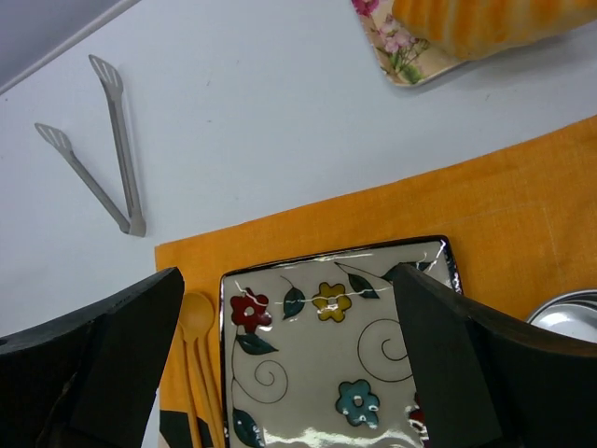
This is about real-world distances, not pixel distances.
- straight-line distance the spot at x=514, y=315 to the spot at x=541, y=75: 18.1 centimeters.
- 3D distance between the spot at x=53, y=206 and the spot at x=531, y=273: 60.0 centimeters.
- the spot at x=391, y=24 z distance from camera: 33.6 centimeters.
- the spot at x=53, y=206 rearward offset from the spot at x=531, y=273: 28.6 centimeters.
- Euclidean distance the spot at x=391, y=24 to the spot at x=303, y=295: 25.8 centimeters.
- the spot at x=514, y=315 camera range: 25.3 centimeters.
